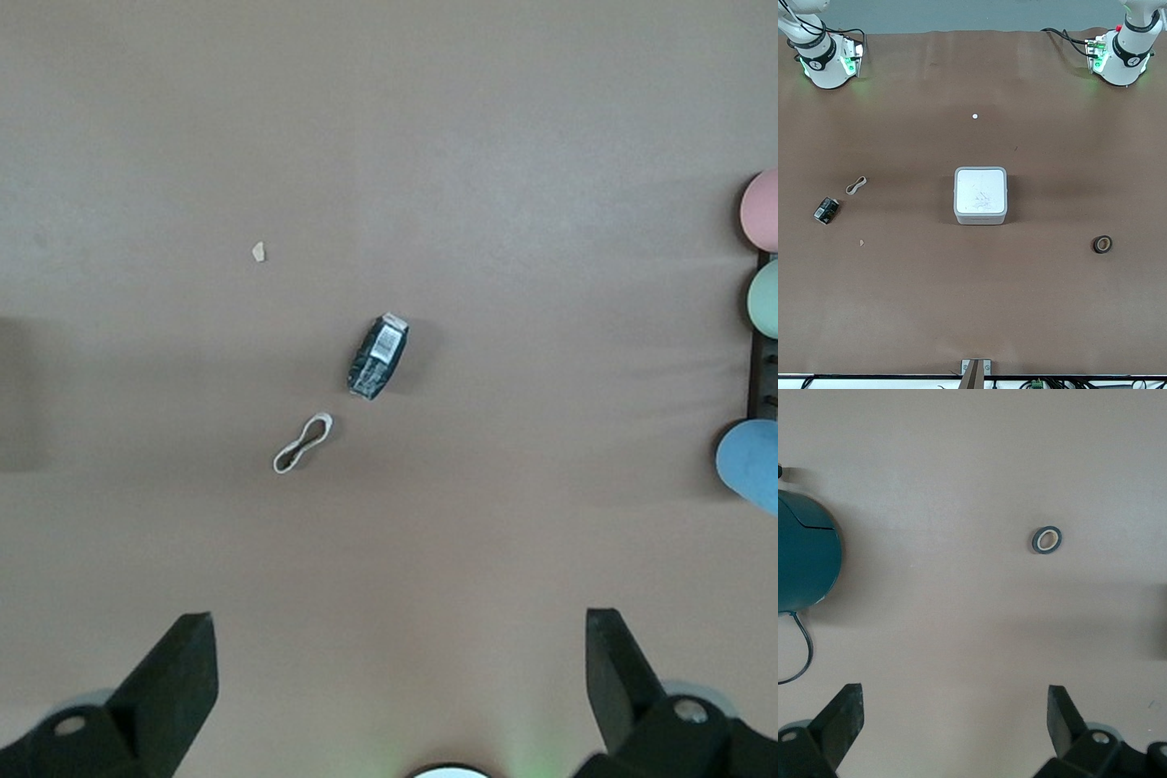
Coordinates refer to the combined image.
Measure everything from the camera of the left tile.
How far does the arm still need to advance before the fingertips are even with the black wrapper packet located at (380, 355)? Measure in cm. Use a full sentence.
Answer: To be level with the black wrapper packet located at (380, 355), the gripper must still advance 40.1 centimetres.
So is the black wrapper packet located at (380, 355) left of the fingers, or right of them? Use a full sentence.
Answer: The side of the gripper that the black wrapper packet located at (380, 355) is on is the left.
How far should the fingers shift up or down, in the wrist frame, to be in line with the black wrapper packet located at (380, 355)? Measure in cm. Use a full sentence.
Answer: In the tool frame, the up-or-down offset from the tool line to the black wrapper packet located at (380, 355) is 4.5 centimetres up.
